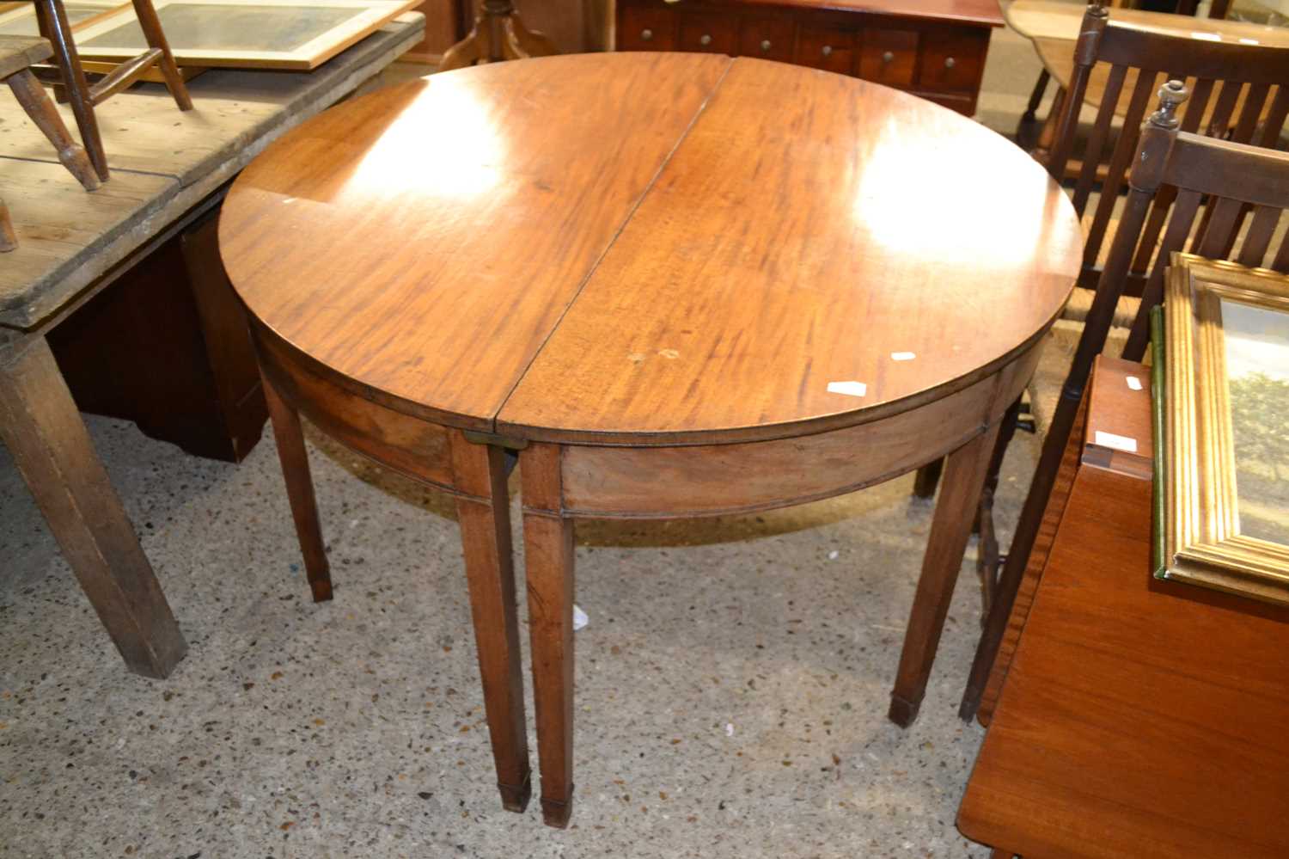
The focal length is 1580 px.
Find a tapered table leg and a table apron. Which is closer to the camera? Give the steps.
Tapered table leg: at (492, 610), depth: about 228.5 cm
Table apron: at (778, 461), depth: about 207.2 cm
Depths: 207.2 < 228.5
Answer: table apron
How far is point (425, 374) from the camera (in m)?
2.052
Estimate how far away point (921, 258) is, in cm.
231.3
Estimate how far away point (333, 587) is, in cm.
300.9
